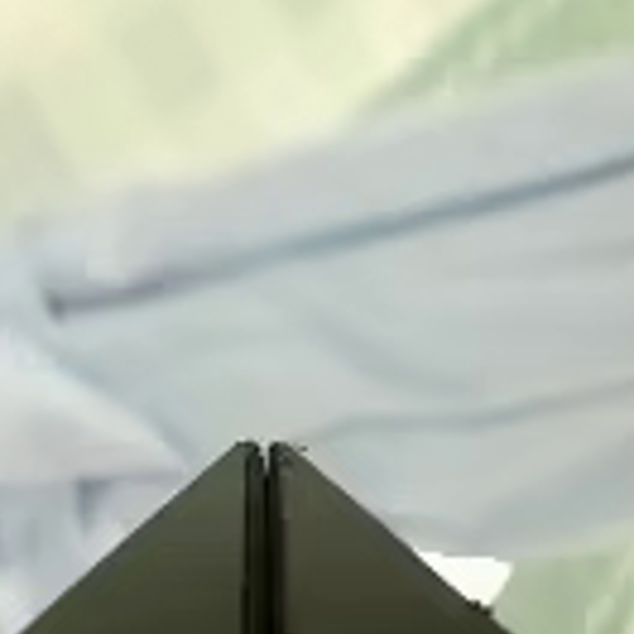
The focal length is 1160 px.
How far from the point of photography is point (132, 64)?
41.4cm

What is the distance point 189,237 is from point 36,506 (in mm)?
113

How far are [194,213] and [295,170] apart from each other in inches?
2.10

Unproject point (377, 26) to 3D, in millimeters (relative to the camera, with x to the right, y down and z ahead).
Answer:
(26, -126, 500)

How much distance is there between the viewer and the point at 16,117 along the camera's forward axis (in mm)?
381

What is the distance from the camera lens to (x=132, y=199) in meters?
0.41

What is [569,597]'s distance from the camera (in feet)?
1.78

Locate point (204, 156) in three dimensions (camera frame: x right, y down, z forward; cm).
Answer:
(-4.2, -6.1, 43.3)

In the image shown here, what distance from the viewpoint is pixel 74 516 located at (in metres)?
0.38

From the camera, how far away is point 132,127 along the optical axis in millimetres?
412

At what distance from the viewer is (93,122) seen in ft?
1.32

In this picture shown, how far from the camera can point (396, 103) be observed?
19.84 inches

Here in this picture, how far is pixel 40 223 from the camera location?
0.39m

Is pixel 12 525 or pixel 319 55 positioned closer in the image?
pixel 12 525

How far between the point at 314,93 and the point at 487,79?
0.11 metres

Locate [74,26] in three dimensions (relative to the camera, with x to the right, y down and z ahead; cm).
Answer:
(-8.4, -10.1, 39.9)

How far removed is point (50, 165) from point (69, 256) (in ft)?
0.10

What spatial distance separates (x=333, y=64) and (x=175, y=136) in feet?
0.30

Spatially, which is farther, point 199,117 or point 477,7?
point 477,7

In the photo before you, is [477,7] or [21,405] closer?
[21,405]
